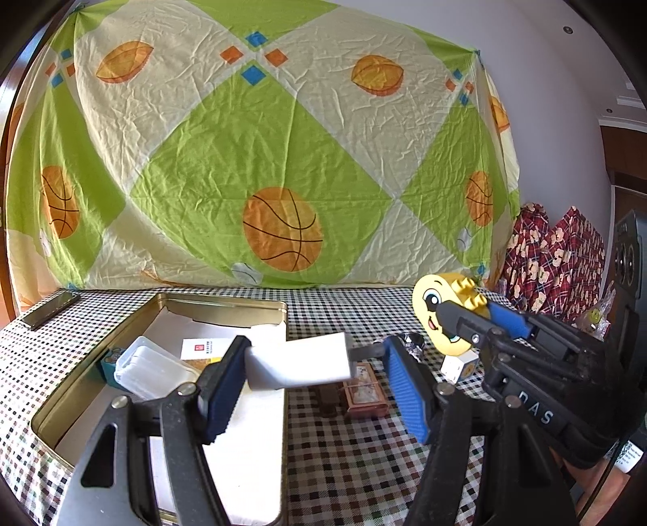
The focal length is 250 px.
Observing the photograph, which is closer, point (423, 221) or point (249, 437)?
point (249, 437)

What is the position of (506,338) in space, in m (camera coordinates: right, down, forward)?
(0.100, 0.032, 0.099)

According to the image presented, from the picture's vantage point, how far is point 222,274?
18.44 inches

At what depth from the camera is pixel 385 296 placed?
0.523 meters

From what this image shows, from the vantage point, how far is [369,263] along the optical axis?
0.526m

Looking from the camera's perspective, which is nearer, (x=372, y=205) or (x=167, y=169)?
(x=167, y=169)

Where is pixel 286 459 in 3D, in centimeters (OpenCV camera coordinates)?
(-1.8, 10.9, 11.8)

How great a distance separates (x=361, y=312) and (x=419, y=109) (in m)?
0.491

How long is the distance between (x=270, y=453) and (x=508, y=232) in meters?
0.937

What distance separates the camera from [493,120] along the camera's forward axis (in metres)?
0.520

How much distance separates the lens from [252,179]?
40.7 cm

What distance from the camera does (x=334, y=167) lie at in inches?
17.43

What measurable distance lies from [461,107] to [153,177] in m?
0.759

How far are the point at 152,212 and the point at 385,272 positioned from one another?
0.507 meters

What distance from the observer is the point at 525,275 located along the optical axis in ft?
2.039

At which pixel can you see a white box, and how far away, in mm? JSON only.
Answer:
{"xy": [299, 360], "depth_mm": 98}

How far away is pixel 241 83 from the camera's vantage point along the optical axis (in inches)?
13.44

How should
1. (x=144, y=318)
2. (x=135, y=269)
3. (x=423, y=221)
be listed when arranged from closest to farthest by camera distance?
(x=144, y=318), (x=135, y=269), (x=423, y=221)
